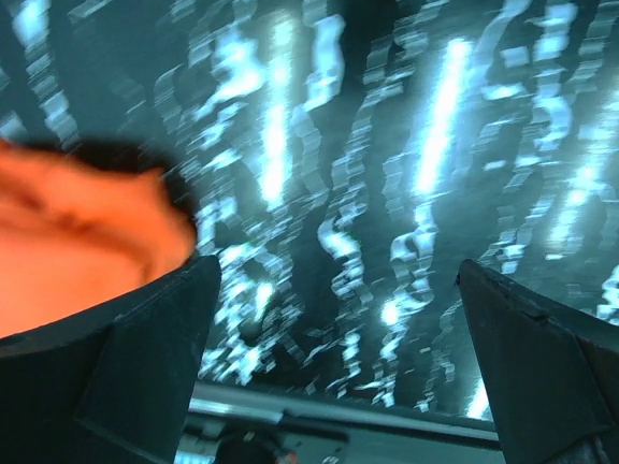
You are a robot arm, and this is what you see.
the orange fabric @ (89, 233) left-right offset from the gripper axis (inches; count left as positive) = 6.7
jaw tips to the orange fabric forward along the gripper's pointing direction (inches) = 3.3
